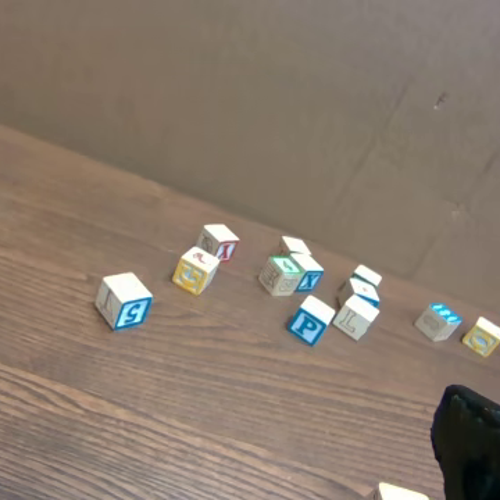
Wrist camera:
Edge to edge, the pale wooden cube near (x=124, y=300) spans 3.9 centimeters.
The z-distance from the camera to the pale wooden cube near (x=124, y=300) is 34.0 centimeters.
